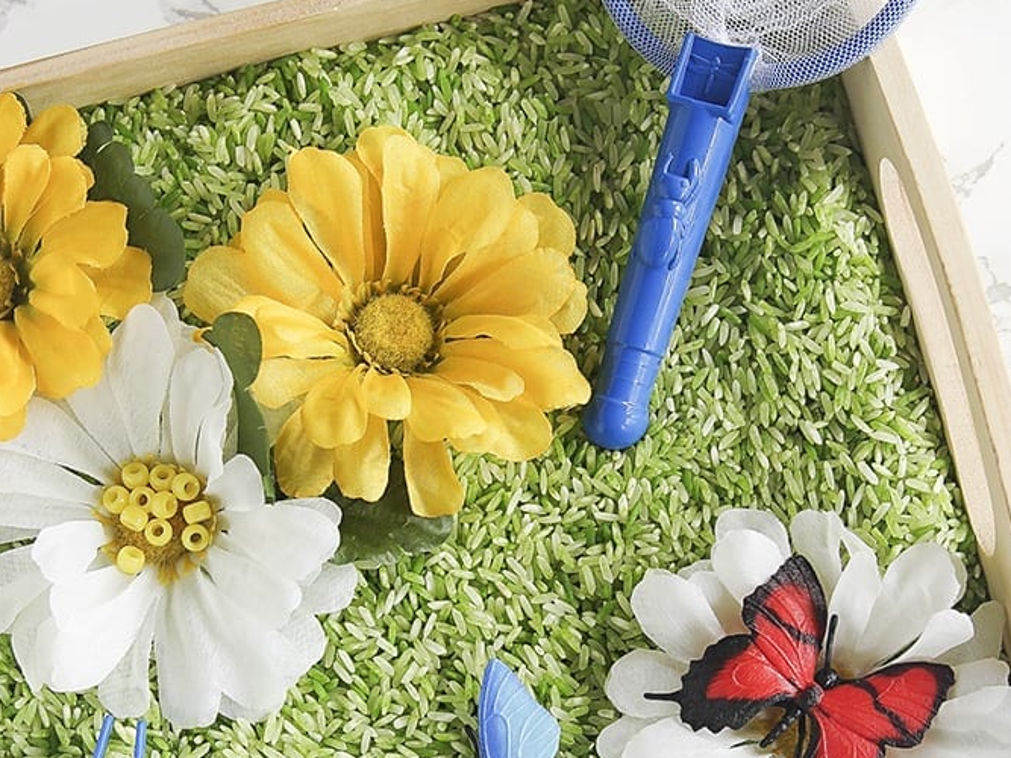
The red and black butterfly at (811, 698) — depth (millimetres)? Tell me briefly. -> Looks like 562 mm.
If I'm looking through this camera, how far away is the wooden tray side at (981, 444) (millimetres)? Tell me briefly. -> Approximately 575 mm.
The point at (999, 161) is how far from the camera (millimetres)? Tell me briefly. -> The point at (999, 161) sits about 631 mm away.
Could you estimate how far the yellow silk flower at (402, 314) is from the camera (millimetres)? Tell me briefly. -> It's about 540 mm away.
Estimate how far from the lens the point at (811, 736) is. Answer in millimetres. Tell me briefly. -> The camera is 563 mm from the point at (811, 736).
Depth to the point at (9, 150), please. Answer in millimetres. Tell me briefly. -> The point at (9, 150) sits about 518 mm away.
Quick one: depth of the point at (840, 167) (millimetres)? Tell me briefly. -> 591 mm from the camera.
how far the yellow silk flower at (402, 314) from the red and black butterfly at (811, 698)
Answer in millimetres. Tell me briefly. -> Looks like 136 mm.
